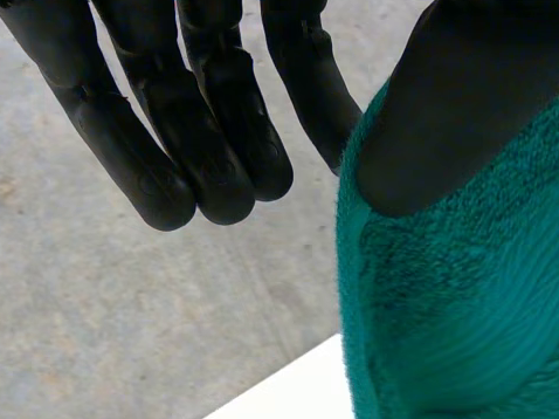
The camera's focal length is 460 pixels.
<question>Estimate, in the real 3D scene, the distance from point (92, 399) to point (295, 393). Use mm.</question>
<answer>Around 277 mm</answer>
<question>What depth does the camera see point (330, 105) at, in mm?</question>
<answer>Around 141 mm</answer>
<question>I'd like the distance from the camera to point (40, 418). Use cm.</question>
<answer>Around 58.4 cm</answer>
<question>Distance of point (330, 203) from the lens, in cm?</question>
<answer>Around 75.3 cm</answer>
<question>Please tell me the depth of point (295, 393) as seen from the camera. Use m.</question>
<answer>Around 0.634 m</answer>
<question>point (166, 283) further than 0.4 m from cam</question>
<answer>Yes</answer>
